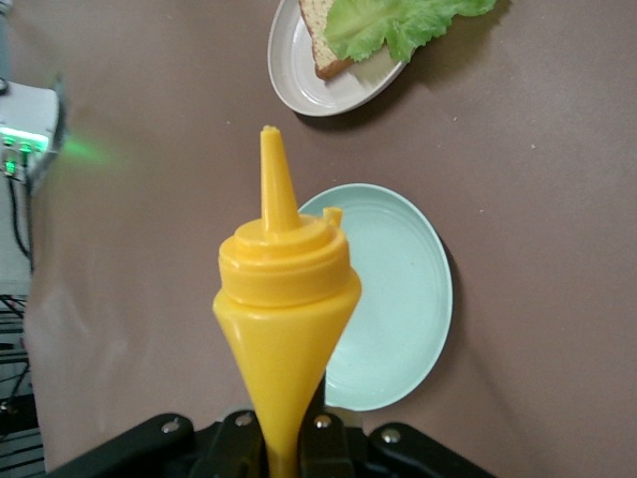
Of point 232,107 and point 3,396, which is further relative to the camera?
point 3,396

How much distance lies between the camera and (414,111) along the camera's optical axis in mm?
379

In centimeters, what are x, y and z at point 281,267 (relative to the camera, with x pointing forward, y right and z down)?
(11.0, -1.0, 0.8)

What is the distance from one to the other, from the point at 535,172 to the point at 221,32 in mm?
473

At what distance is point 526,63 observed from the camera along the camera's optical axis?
0.323 meters

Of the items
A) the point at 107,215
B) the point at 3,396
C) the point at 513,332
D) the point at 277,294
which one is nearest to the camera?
the point at 277,294

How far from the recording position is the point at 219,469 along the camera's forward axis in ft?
0.298

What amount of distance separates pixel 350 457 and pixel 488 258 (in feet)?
0.837

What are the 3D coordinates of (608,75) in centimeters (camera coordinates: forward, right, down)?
(28.6, 20.6, -11.6)

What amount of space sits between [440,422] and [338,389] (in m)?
0.091

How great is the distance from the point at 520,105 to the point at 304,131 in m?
0.225

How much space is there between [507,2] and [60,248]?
84.8 cm

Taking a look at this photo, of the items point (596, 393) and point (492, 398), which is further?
point (492, 398)

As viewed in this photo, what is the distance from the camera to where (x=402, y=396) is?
1.063 feet

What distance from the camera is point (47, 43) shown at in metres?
1.028

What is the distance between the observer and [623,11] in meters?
0.286

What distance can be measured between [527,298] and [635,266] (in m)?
0.070

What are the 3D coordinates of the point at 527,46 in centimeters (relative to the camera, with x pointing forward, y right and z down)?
(32.4, 16.6, -15.4)

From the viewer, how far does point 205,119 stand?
0.581m

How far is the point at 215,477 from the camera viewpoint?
0.291 ft

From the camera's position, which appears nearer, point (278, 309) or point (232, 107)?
point (278, 309)

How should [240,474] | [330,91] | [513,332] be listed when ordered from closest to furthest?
[240,474] < [513,332] < [330,91]

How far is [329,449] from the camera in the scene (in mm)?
103
